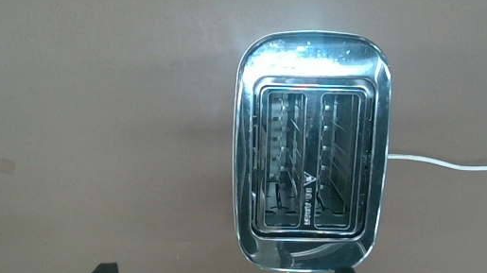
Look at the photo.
<question>Where in the image do you see the toaster, and how far from the camera (in cm)?</question>
<answer>(313, 150), 37 cm</answer>
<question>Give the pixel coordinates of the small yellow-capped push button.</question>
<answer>not in the image</answer>
